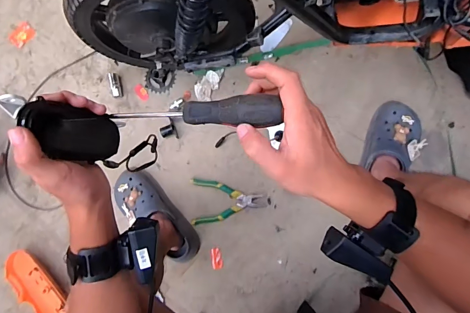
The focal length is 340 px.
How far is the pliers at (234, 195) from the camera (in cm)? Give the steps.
Edge pixels: (191, 180), (271, 202)
True size across the view ≈ 21.3 cm
Size in pixels = √((271 − 191)² + (202 − 180)²) = 83 px
Depth = focal length × true size / size in pixels = 340 × 21.3 / 83 = 87.3 cm
